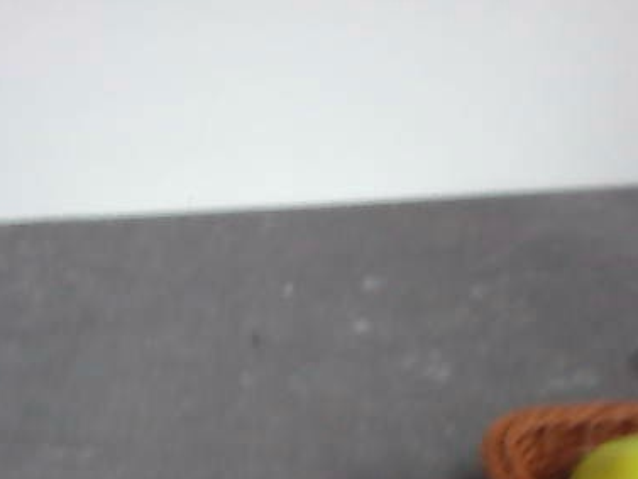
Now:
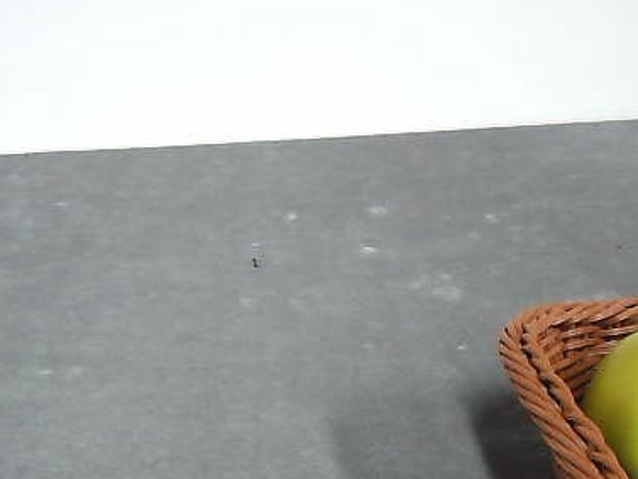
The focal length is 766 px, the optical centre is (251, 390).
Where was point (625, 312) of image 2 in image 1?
[598, 416]
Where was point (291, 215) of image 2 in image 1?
[289, 289]
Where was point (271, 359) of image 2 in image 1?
[271, 441]
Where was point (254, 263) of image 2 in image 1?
[254, 339]
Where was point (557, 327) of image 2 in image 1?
[534, 432]
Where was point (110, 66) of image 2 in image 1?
[116, 140]
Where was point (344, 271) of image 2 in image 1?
[339, 349]
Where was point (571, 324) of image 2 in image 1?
[547, 429]
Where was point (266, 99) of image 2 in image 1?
[264, 169]
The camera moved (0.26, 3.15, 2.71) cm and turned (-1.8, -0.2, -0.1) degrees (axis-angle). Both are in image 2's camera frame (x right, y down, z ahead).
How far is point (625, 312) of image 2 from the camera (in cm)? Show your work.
Match in image 1: (598, 416)
Lens distortion: small
Without the rotation = (598, 416) rotated by (1.8, 0.2, 0.1) degrees = (601, 393)
Parallax in y = 393 - 312 = 81 px
Pixels from centre = 393 - 390 = 3 px
Depth = (focal length * move down - pixels from centre * move ahead) / parallax = (766 * 3.15 - 3 * 2.71) / 81 = (2412.9 - 8.13) / 81 = 2404.77 / 81 = 29.7 cm
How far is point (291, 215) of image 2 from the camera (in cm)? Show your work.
Match in image 1: (289, 289)
Lens distortion: small
Without the rotation = (289, 289) rotated by (1.8, 0.2, 0.1) degrees = (292, 264)
Parallax in y = 264 - 215 = 49 px
Pixels from centre = 264 - 390 = -126 px
Depth = (focal length * move down - pixels from centre * move ahead) / parallax = (766 * 3.15 - (-126) * 2.71) / 49 = (2412.9 - (-341.46)) / 49 = 2754.36 / 49 = 56.2 cm
